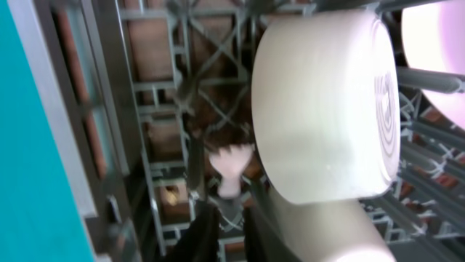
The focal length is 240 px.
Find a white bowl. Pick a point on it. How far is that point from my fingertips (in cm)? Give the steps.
Where the fingertips would meet: pixel (229, 216), depth ≈ 9.5 cm
White bowl: pixel (325, 94), depth ≈ 10.2 cm
Ahead = object depth − fingertip depth = 10.2 − 9.5 = 0.7 cm
Right of the fingertips ≈ 4.1 cm
Down from the fingertips ≈ -5.0 cm
Distance = √(ahead² + right² + down²) = √(0.7² + 4.1² + (-5.0)²) = 6.5 cm
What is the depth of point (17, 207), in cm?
22.8
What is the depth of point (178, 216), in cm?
24.8
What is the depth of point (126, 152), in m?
0.163
